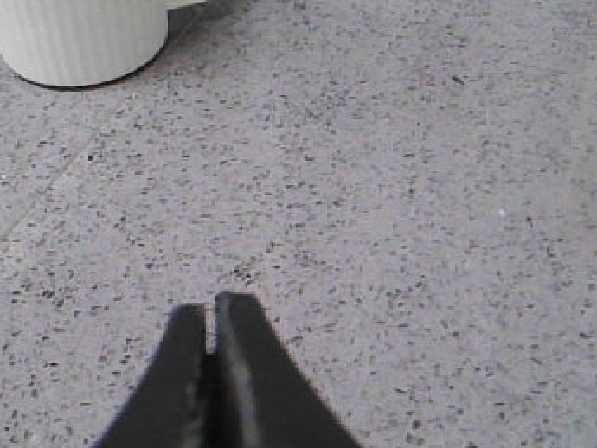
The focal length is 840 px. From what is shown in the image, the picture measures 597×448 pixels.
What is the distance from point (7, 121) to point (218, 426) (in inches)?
10.52

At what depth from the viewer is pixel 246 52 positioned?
1.188ft

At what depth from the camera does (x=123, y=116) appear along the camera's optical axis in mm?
332

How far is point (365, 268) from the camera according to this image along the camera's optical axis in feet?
0.912

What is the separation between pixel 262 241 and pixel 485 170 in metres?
0.086

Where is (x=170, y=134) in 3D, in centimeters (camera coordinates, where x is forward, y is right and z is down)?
(32.4, -5.0, -3.5)

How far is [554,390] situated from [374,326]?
0.168ft

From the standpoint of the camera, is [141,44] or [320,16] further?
[320,16]

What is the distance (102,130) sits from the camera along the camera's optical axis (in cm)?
32.6

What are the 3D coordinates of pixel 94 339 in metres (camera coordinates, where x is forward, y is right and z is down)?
(0.257, -0.062, 0.035)

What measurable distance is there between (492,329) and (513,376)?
16 millimetres

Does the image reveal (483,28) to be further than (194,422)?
Yes

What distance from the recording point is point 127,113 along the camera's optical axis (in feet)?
1.093

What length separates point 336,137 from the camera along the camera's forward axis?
0.322m

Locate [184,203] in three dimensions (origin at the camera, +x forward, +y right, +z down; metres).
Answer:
(0.298, -0.040, -0.007)

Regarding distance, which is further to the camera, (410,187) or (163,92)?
(163,92)

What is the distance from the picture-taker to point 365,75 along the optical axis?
13.79 inches

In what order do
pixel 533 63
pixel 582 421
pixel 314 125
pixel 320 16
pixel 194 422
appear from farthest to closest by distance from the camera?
pixel 320 16, pixel 533 63, pixel 314 125, pixel 582 421, pixel 194 422

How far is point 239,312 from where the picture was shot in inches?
4.35

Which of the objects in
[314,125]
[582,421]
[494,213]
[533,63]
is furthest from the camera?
[533,63]

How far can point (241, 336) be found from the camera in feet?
0.336

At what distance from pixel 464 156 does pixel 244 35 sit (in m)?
0.117

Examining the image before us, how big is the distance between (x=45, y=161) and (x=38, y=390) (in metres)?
0.101
